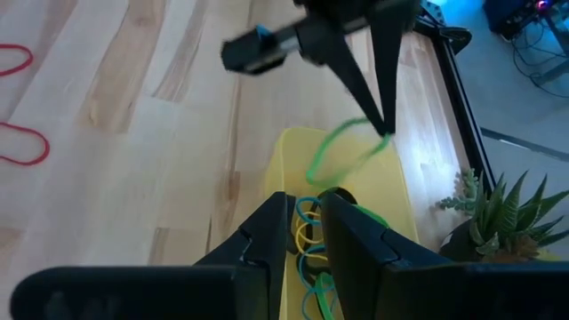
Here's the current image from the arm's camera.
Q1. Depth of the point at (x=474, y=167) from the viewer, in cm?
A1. 41.3 cm

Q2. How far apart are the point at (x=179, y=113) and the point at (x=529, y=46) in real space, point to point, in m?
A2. 3.700 m

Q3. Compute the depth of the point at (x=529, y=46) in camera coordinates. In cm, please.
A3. 280.0 cm

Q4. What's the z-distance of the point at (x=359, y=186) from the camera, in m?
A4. 0.317 m

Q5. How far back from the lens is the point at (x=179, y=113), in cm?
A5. 29.5 cm

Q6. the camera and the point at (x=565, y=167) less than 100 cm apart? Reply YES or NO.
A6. NO

